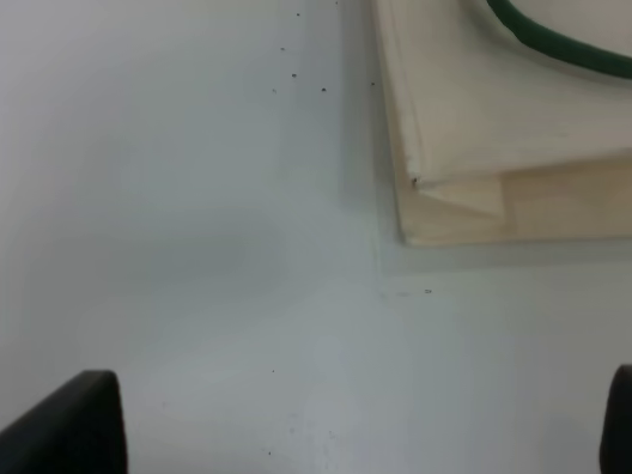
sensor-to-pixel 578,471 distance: 35 centimetres
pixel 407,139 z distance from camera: 39 centimetres
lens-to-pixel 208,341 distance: 39 centimetres
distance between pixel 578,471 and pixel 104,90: 37 centimetres
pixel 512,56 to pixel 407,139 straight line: 11 centimetres
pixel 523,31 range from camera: 45 centimetres
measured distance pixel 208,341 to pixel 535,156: 20 centimetres
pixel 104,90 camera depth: 50 centimetres
